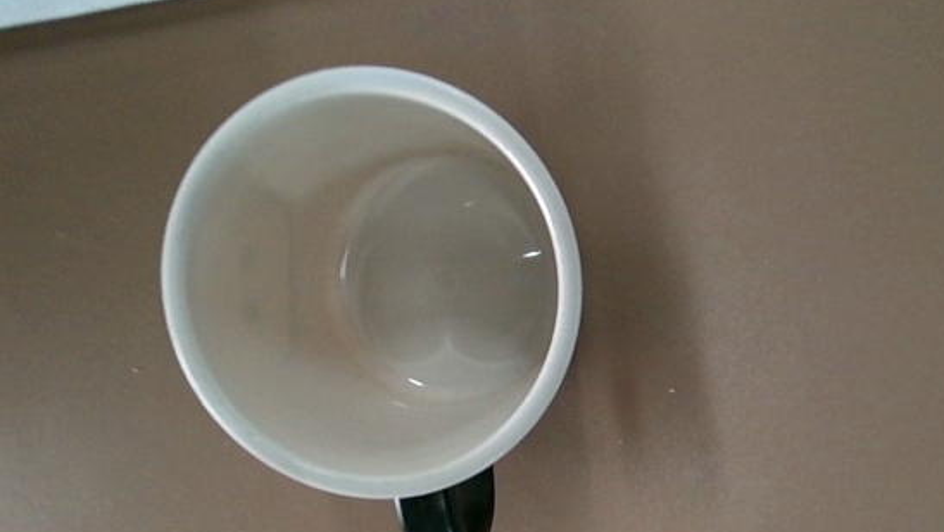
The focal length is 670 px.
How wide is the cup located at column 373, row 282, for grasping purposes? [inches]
Something like 3.8in.
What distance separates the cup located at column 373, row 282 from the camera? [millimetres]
234mm.
